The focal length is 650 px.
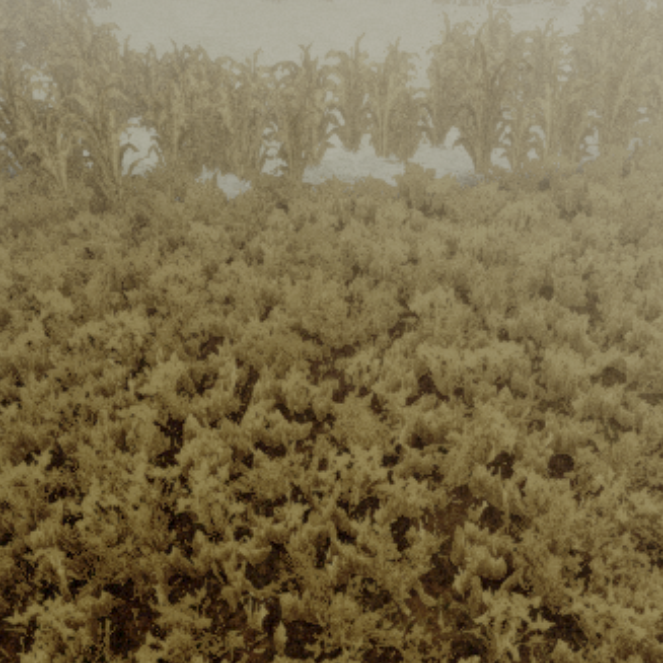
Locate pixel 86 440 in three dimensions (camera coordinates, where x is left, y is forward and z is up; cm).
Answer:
(247, 640, -110)

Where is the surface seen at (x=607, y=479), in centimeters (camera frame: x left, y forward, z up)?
(-233, 560, -126)

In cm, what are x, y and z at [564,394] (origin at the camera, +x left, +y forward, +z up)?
(-244, 691, -66)

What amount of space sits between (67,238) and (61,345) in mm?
2639

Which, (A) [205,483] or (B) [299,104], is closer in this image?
(A) [205,483]

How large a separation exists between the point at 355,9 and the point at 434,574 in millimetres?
20395

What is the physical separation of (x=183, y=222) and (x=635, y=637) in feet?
24.0

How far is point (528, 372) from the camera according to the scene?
709cm

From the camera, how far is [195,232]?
8.83m

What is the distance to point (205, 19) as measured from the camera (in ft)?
69.9

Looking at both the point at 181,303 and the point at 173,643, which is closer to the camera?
the point at 173,643

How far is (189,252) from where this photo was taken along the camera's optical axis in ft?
28.6

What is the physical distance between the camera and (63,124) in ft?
31.8

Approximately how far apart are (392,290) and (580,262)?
8.39 feet

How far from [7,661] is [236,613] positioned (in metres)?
1.76

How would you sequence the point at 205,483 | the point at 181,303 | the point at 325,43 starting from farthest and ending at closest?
the point at 325,43, the point at 181,303, the point at 205,483

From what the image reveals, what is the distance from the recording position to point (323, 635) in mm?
4544

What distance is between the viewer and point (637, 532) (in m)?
5.24

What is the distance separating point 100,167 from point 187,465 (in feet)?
18.0

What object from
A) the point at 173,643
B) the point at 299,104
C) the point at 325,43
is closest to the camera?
the point at 173,643

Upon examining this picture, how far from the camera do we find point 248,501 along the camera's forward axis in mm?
5916

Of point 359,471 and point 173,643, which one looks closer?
point 173,643

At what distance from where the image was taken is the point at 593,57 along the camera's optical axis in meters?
13.0
